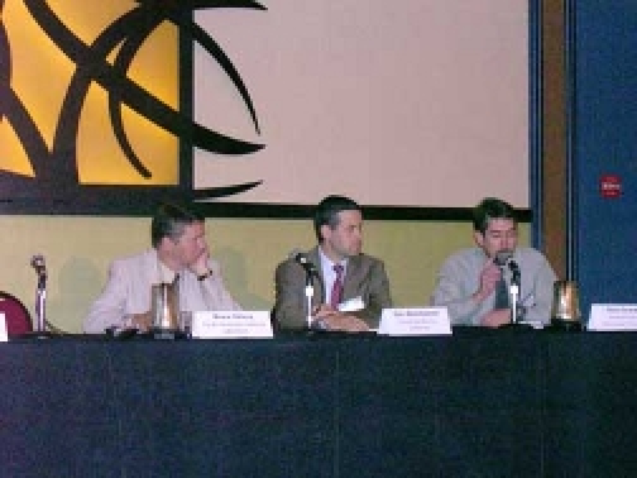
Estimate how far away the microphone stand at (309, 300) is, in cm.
882.0
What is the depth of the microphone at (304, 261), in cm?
897.7
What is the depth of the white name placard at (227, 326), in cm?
787.5
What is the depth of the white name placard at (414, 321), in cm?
825.0
